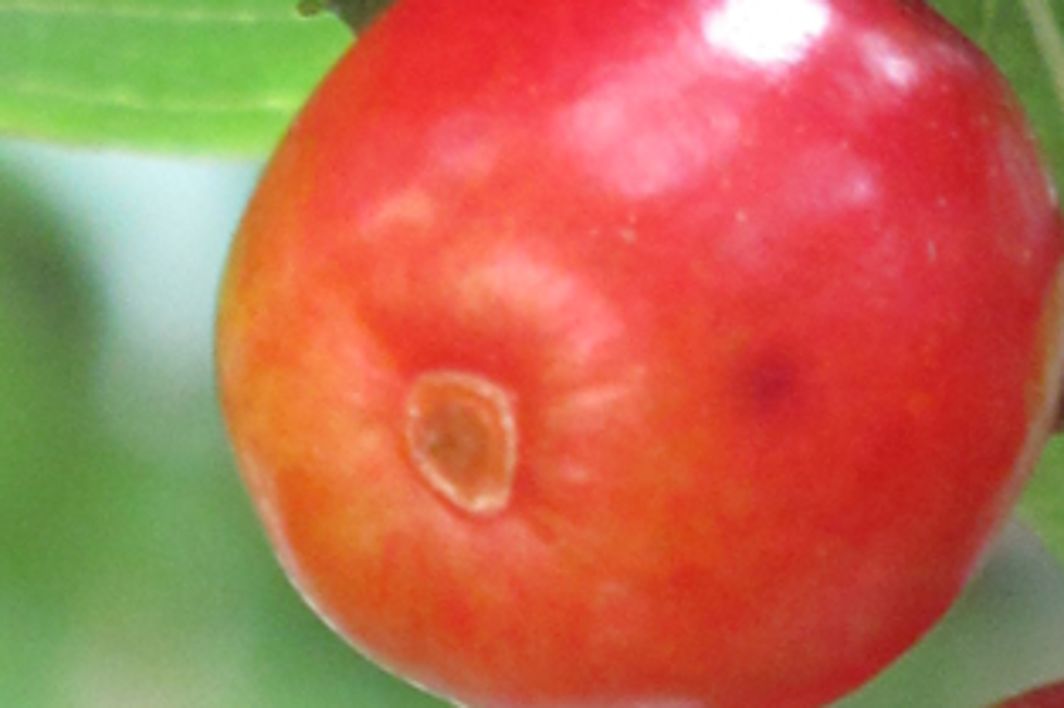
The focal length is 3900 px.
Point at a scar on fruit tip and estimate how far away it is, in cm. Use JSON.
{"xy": [462, 438], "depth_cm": 5.6}
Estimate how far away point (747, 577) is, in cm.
5.7
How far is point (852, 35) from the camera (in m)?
0.06
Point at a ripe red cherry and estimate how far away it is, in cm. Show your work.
Position in the image: (642, 323)
Edge pixels: (343, 628), (947, 25)
Span in the image = √((947 - 343)² + (628 - 25)²) = 853 px
Real span ≈ 1.3 cm
Distance from the camera = focal length × real span / span in the image = 3900 × 1.3 / 853 = 5.9 cm
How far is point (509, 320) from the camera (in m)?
0.06
